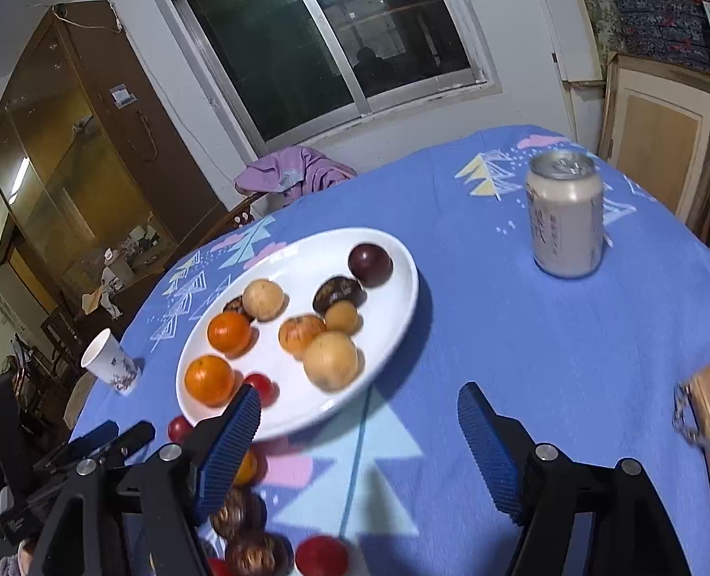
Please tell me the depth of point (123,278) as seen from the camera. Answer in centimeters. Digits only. 118.3
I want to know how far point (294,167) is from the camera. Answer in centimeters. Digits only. 106.9
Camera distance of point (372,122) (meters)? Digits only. 1.242
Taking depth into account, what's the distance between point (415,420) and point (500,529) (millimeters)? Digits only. 93
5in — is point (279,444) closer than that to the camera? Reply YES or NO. NO
